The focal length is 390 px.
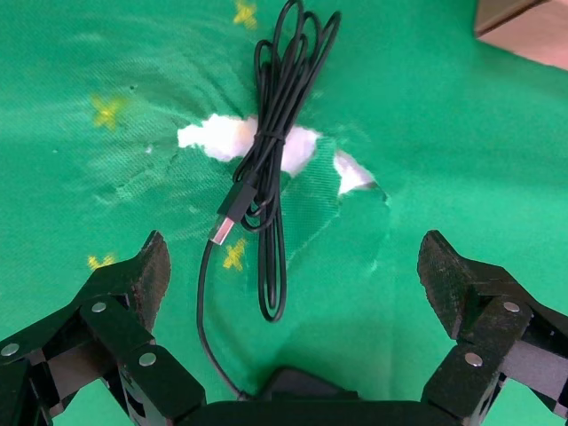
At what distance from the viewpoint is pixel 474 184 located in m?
0.229

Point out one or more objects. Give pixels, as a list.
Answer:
- mouse [304,382]

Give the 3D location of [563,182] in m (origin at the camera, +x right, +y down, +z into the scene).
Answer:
(0.181, -0.020, 0.257)

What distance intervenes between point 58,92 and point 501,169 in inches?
9.39

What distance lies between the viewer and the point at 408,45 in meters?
0.210

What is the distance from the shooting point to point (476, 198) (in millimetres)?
231

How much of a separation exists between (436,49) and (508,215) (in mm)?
108

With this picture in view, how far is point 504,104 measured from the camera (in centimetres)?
23.3

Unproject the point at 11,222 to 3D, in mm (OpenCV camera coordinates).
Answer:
(-114, 4, 156)

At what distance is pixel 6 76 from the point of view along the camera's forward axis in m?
0.152

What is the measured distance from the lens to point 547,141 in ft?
0.810

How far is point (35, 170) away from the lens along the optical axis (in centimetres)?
15.8

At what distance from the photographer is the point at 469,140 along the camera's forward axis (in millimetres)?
226
